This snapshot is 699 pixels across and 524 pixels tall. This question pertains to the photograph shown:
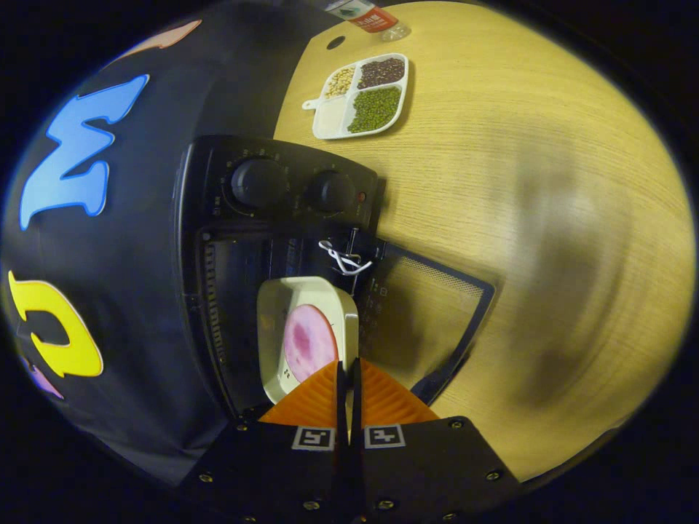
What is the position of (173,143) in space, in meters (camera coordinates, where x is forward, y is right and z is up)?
(0.265, -0.305, 0.241)

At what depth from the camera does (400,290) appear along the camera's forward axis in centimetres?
19.6

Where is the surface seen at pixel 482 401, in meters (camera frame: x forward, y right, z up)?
(0.170, 0.139, -0.162)

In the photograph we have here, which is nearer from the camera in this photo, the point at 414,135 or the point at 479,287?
the point at 479,287

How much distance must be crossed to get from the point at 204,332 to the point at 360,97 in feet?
1.08

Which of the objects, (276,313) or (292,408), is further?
(276,313)

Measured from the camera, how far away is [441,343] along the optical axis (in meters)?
0.17

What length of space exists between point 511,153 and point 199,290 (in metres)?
0.27

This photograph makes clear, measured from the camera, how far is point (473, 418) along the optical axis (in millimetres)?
174

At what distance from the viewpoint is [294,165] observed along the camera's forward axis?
0.15 meters

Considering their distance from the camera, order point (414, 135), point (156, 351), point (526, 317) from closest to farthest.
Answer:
point (526, 317) < point (414, 135) < point (156, 351)

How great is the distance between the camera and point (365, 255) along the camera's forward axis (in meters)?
0.22

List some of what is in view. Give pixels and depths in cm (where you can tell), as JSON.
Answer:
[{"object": "bottle", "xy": [365, 12]}, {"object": "cream plate", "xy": [285, 298], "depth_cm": 21.1}, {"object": "black electric oven", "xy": [271, 193], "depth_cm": 13.8}, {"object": "wooden table", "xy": [532, 217], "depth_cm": 13.7}]

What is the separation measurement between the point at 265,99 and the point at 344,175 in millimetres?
375

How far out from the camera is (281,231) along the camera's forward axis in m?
0.17

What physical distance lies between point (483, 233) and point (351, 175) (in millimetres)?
129

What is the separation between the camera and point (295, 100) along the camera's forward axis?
338 mm

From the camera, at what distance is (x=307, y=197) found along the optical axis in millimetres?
174
